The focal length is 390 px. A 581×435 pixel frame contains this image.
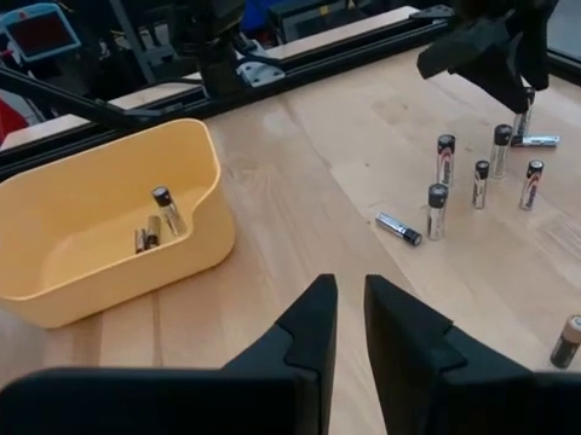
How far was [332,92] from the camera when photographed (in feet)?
1.742

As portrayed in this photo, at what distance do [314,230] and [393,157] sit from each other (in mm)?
123

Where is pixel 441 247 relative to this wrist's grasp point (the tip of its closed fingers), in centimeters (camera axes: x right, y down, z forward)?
(10.2, 0.5, 19.5)

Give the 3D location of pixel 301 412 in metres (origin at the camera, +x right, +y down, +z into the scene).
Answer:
(0.001, 0.020, 0.039)

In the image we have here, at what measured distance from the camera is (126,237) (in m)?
0.398

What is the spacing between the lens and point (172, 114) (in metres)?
0.537

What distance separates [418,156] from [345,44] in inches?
11.47

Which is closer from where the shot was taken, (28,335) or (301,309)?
(301,309)

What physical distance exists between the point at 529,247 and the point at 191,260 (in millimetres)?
260

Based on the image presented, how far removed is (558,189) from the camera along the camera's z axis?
1.039ft

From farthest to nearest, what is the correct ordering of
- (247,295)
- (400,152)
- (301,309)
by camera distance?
(400,152)
(247,295)
(301,309)

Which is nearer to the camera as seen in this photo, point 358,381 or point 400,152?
point 358,381

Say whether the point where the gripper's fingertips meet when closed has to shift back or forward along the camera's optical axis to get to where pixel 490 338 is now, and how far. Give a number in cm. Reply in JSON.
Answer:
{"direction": "forward", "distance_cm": 13.2}

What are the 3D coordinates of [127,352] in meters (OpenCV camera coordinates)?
(-0.121, 0.100, 0.299)

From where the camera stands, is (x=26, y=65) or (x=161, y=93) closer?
(x=161, y=93)

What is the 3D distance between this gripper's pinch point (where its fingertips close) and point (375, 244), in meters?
0.217

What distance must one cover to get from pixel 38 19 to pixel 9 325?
2232 mm

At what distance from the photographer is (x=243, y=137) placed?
19.45 inches

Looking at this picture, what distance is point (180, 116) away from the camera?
0.541 metres

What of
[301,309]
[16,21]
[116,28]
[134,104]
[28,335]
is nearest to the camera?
[301,309]

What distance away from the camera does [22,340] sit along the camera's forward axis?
1.088ft

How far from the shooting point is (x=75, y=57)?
2.246 meters

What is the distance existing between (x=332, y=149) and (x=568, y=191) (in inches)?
8.99

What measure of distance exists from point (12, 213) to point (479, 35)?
42.1 centimetres

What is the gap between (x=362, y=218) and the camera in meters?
0.345

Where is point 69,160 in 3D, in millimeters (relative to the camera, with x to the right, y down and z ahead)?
(-202, -53, 373)

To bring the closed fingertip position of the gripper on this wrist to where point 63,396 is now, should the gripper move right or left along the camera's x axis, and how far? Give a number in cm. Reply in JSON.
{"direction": "left", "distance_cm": 3.8}
